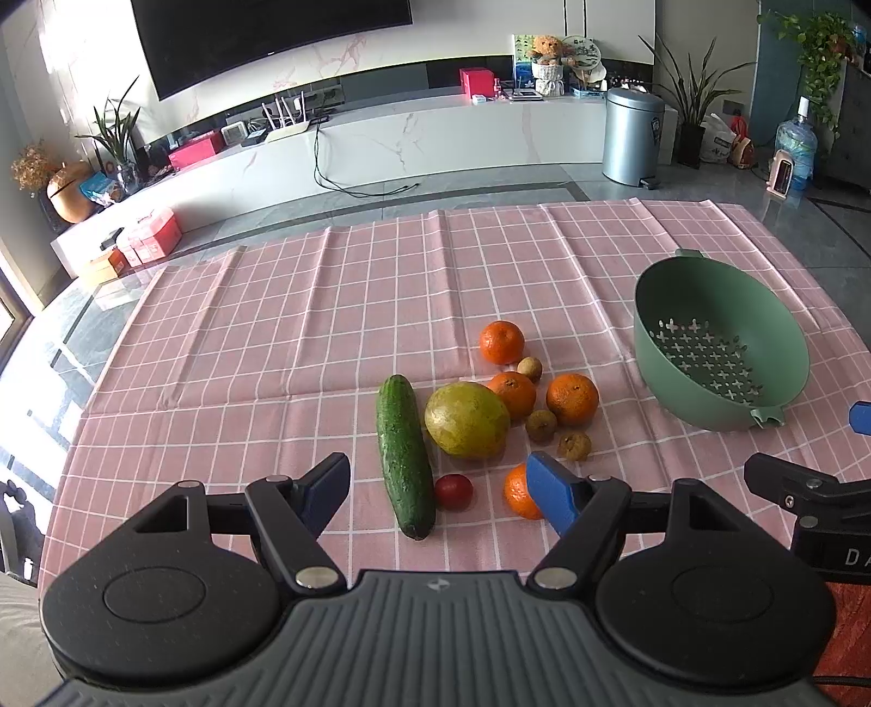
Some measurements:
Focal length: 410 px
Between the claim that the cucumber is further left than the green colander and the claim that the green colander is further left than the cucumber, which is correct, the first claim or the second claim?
the first claim
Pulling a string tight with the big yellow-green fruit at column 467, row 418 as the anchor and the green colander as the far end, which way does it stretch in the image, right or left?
right
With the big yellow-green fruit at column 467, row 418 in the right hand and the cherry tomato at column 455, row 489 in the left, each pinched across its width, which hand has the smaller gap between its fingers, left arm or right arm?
left arm
